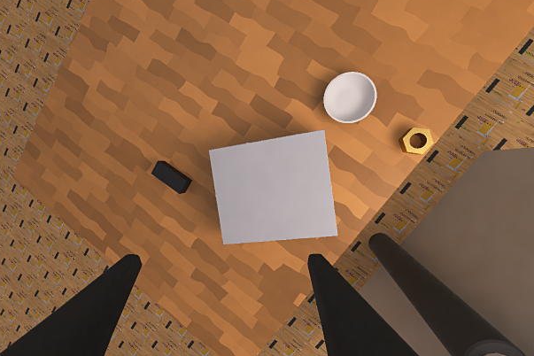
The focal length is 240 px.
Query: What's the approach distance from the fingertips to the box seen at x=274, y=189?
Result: 0.243 meters
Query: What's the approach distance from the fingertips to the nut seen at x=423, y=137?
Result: 0.280 meters
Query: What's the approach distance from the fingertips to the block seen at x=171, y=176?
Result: 0.330 meters
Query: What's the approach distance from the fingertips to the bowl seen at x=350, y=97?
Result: 0.341 meters
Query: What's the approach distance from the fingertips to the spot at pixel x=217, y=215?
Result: 0.298 meters
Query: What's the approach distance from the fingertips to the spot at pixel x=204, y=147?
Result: 0.365 meters
